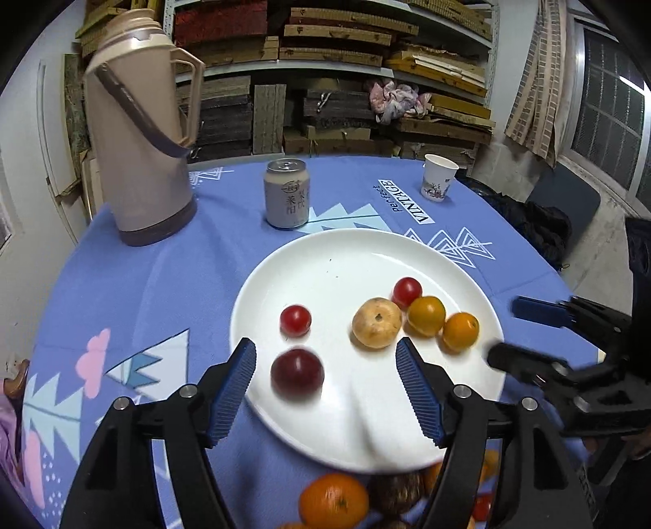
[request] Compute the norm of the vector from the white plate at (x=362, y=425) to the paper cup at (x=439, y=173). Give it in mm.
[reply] 446 millimeters.
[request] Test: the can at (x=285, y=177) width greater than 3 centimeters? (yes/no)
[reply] Yes.
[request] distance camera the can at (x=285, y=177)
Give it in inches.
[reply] 11.9 inches.
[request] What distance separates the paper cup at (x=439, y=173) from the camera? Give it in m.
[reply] 0.419 meters.
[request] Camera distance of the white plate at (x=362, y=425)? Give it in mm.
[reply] 168 millimeters.
